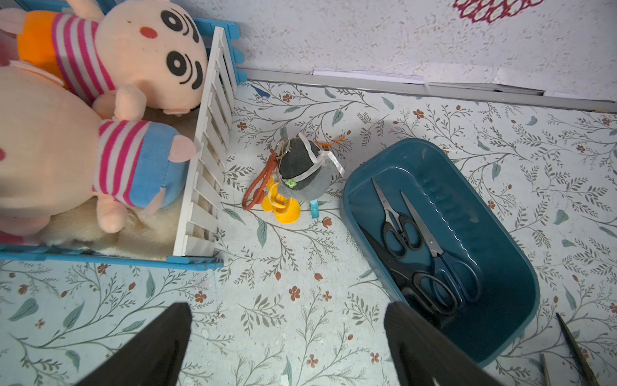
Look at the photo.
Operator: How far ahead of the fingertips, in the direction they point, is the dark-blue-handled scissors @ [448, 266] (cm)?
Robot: 16.3 centimeters
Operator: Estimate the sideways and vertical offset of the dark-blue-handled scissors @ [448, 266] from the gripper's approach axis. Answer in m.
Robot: Right: 0.219 meters and down: 0.137 meters
